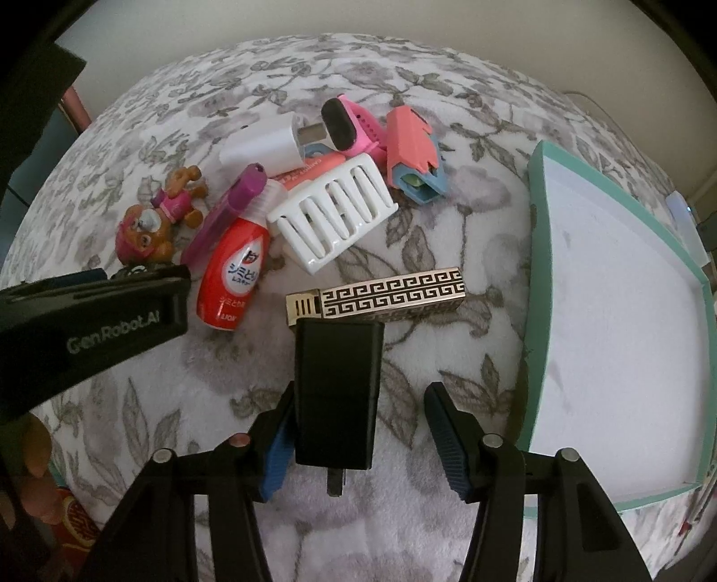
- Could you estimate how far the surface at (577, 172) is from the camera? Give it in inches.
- Close to 5.7 in.
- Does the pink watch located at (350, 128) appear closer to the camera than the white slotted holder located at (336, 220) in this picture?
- no
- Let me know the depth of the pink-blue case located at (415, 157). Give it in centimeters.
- Its depth is about 12.6 cm.
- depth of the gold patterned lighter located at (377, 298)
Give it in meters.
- About 0.115 m.
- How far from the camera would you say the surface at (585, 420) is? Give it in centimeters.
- The depth is 11.0 cm.
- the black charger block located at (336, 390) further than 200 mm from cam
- no
